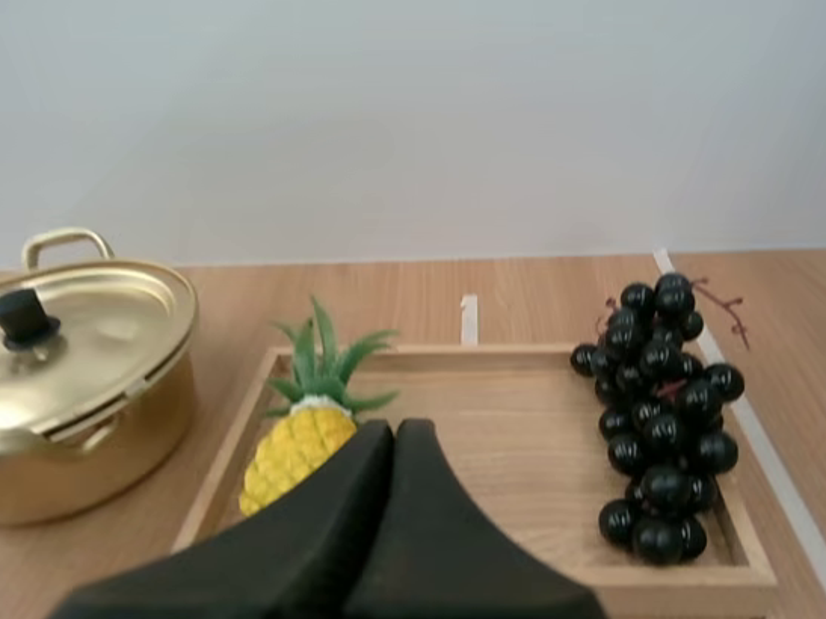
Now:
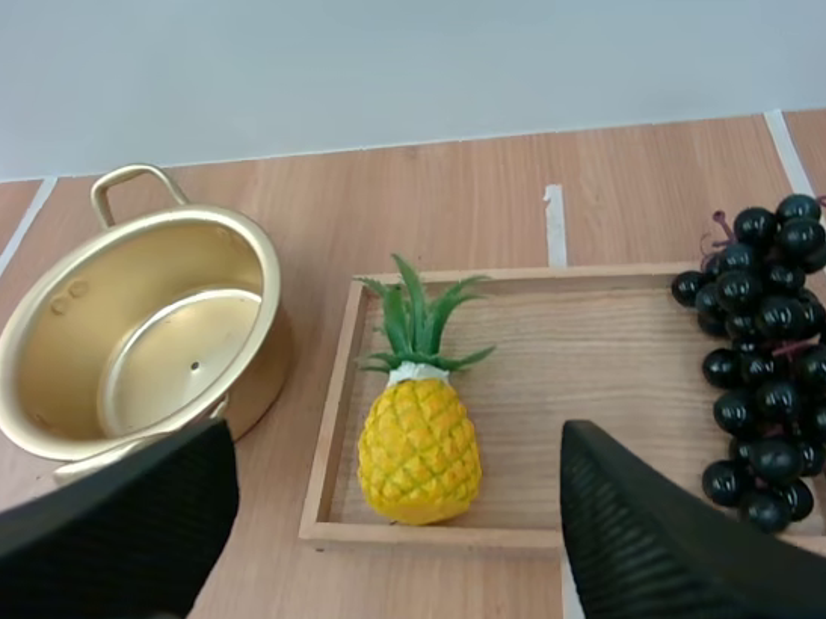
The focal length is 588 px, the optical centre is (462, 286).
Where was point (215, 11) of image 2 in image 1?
[186, 122]
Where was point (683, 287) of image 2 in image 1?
[580, 358]
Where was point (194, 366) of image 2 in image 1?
hidden
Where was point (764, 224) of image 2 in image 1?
[645, 295]
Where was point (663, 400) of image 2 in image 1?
[563, 460]
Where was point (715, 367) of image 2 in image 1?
[610, 422]
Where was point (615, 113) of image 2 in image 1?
[527, 245]
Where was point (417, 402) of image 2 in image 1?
[314, 421]
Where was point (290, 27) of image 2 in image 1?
[250, 142]
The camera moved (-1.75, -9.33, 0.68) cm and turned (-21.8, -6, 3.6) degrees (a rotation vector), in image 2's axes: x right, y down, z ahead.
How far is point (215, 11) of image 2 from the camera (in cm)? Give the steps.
Match in image 1: (186, 122)
Lens distortion: small
Without the rotation = (186, 122) rotated by (21.8, 6, -3.6) degrees = (194, -126)
Disparity in y = -126 − 11 = -137 px
Pixels from centre = -126 − 286 = -412 px
Depth = (focal length × move down − pixels from centre × move ahead) / disparity = (588 × (-9.33) − (-412) × 0.68) / (-137) = (-5486.04 − (-280.16)) / (-137) = -5205.88 / (-137) = 38.0 cm
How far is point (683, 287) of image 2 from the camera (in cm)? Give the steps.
Match in image 1: (580, 358)
Lens distortion: small
Without the rotation = (580, 358) rotated by (21.8, 6, -3.6) degrees = (648, 119)
Disparity in y = 119 − 287 = -168 px
Pixels from centre = 119 − 286 = -167 px
Depth = (focal length × move down − pixels from centre × move ahead) / disparity = (588 × (-9.33) − (-167) × 0.68) / (-168) = (-5486.04 − (-113.56)) / (-168) = -5372.48 / (-168) = 32.0 cm
